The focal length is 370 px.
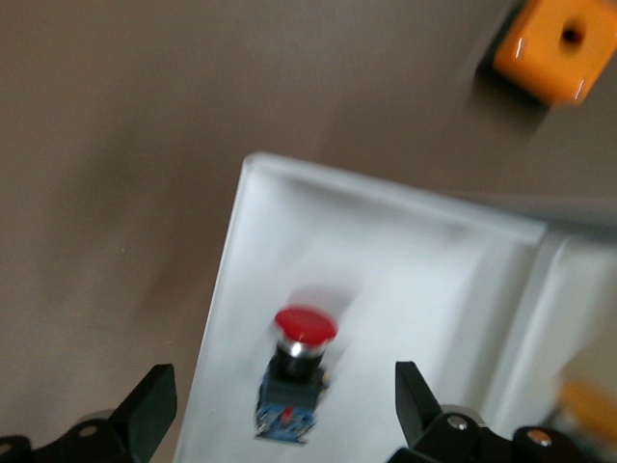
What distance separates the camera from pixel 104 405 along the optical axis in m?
0.405

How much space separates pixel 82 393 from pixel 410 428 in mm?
408

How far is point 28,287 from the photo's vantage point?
378 mm

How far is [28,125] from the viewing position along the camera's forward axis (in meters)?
0.350

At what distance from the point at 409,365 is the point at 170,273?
0.304 metres

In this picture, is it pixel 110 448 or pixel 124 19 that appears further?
pixel 124 19

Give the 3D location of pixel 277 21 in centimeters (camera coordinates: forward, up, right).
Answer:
(34.9, 19.9, -3.2)

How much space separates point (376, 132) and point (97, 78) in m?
0.272

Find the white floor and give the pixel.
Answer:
(386, 251)

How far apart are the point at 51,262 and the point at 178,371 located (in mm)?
172

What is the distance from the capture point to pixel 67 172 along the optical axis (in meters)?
0.360

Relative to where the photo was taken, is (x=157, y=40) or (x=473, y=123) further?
(x=473, y=123)

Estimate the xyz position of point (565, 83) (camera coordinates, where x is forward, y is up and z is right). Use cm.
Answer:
(31.7, 12.8, 21.8)

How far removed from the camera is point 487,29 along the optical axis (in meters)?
0.359

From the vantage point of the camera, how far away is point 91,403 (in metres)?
0.404

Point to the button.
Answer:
[301,358]

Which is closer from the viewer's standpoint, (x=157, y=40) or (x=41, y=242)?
(x=157, y=40)

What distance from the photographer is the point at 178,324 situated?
394mm

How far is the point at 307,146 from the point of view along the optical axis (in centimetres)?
37.3
